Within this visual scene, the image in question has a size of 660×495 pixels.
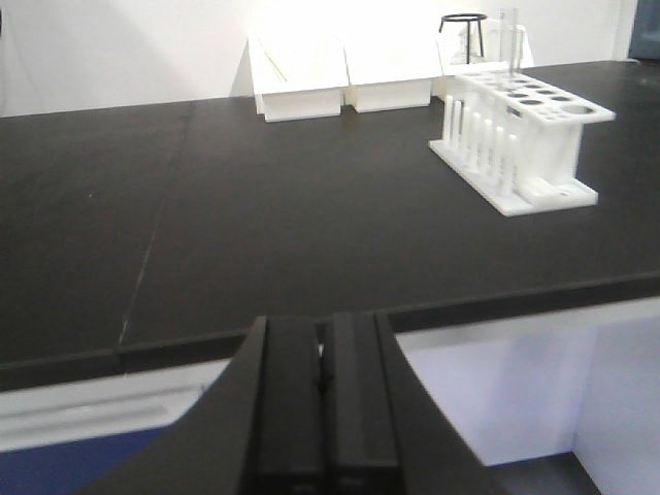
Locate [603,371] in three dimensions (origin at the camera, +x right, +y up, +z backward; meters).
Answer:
(0.539, -0.279, -0.941)

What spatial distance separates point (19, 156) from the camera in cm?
77.7

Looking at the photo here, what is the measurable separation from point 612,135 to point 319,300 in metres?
0.52

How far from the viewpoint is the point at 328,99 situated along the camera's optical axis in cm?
84.2

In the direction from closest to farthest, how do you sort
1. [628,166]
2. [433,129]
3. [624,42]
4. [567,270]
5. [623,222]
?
[567,270], [623,222], [628,166], [433,129], [624,42]

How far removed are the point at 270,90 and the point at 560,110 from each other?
1.492ft

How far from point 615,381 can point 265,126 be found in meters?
0.77

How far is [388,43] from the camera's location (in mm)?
1018

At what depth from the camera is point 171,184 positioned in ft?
2.11

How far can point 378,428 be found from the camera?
7.8 centimetres

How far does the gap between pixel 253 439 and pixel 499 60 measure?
0.97m

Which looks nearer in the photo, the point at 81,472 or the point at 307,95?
the point at 81,472

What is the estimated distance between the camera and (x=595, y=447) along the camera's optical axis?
1.00m

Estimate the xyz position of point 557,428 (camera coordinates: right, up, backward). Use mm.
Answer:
(508, -433, -1058)

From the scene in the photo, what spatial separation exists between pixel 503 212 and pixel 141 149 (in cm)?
53.4

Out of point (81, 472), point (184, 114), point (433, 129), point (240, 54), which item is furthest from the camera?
point (240, 54)

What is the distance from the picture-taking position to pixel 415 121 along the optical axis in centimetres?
80.3

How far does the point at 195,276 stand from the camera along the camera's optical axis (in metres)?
0.45

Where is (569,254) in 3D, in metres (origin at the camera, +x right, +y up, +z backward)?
(0.221, -0.027, -0.439)

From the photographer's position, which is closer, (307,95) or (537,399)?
(307,95)

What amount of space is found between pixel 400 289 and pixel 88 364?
246mm

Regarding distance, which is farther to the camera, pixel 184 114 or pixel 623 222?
pixel 184 114

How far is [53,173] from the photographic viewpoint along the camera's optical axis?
70.3cm
